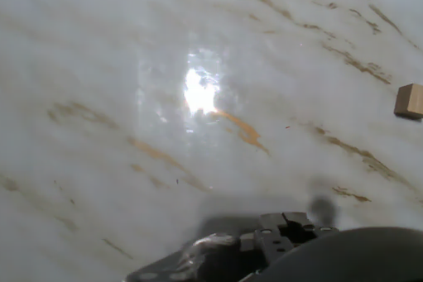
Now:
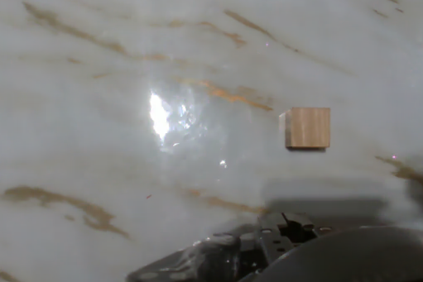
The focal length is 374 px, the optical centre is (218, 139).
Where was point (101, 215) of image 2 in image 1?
[252, 134]
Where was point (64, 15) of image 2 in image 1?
out of view
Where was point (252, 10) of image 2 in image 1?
[389, 8]
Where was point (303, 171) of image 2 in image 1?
[403, 133]
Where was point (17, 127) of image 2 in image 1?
[203, 57]
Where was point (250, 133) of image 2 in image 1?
[371, 98]
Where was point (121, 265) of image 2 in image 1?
[260, 173]
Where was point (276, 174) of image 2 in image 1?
[384, 131]
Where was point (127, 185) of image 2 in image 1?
[274, 117]
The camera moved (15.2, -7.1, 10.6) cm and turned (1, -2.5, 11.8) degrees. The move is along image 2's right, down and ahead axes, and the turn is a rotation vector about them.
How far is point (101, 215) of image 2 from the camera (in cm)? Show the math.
In image 1: (252, 134)
Lens distortion: small
Corrected for the turn = (252, 134) rotated by (-1, 2.5, -11.8) degrees = (267, 132)
Disparity in x = 267 - 101 = 166 px
Pixels from centre = 267 - 218 = 49 px
Depth = (focal length × move right - pixels from centre × move ahead) / disparity = (374 × 15.2 - 49 × 10.6) / 166 = (5684.8 - 519.4) / 166 = 5165.4 / 166 = 31.1 cm
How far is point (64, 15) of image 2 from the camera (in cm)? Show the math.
In image 1: out of view, so can't triangulate
Estimated depth ≈ 32.0 cm
